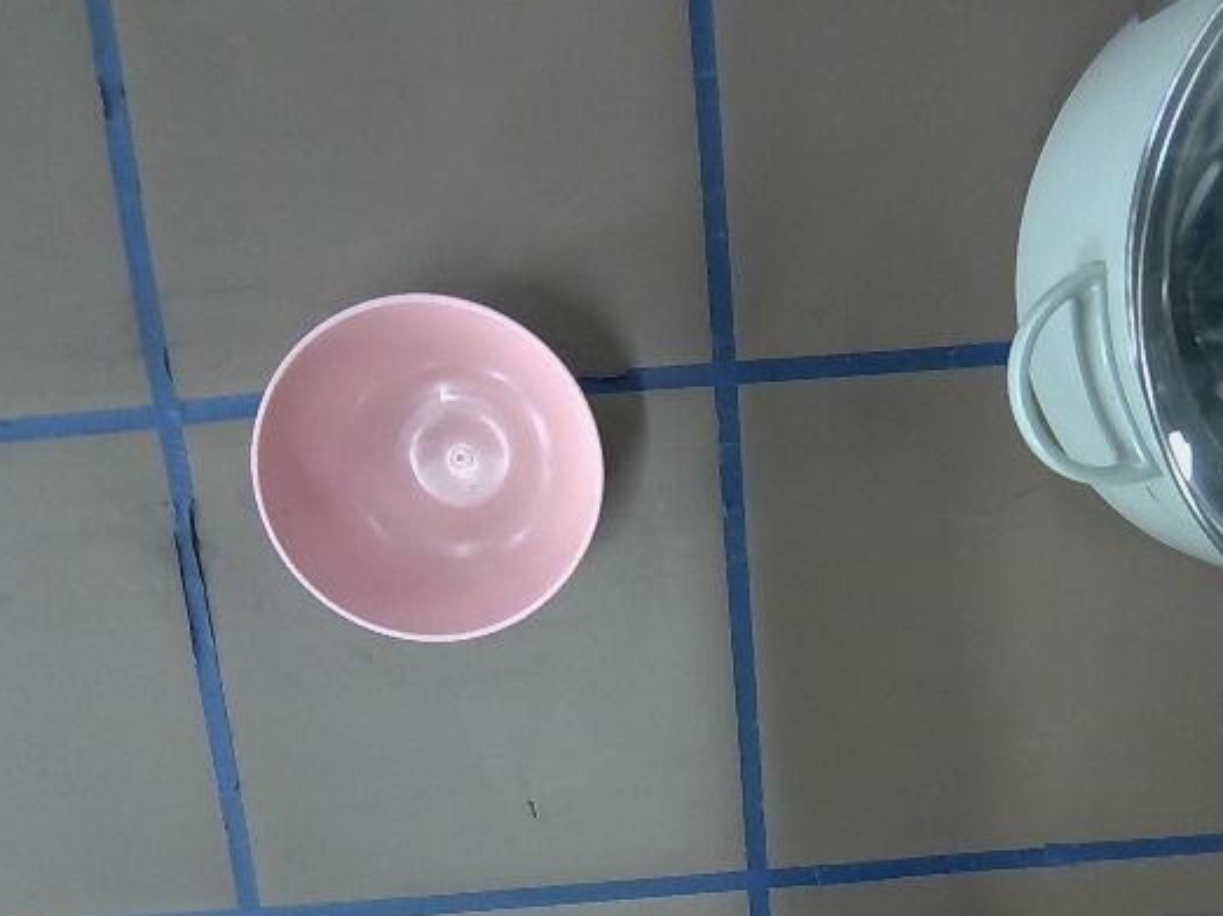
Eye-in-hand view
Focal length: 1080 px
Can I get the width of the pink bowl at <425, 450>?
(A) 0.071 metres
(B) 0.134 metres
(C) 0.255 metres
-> (B) 0.134 metres
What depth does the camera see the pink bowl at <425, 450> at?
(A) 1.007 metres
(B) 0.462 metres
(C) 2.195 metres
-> (B) 0.462 metres
